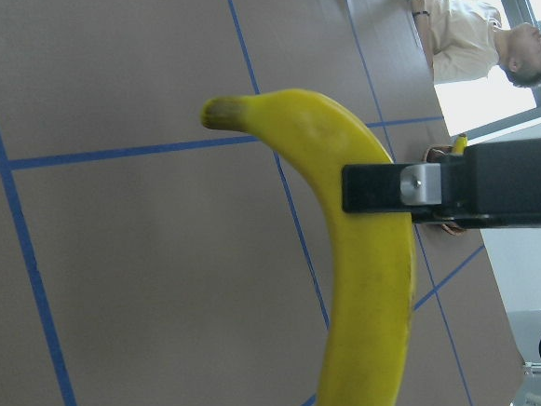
Input: distance camera the spot at pixel column 249, row 254
(Unit: cm)
Output: About 60.3 centimeters.
Input: distance camera the spot at pixel column 141, row 151
(Unit: cm)
Output: About 51.7 centimeters.
Input: distance camera the spot at pixel column 319, row 332
(Unit: cm)
Output: About 67.2 centimeters.
Input: distance camera the spot at pixel column 198, row 215
(Unit: cm)
Output: About 55.6 centimeters.
Input: distance camera the spot at pixel column 480, row 405
(Unit: cm)
Output: About 101.9 centimeters.
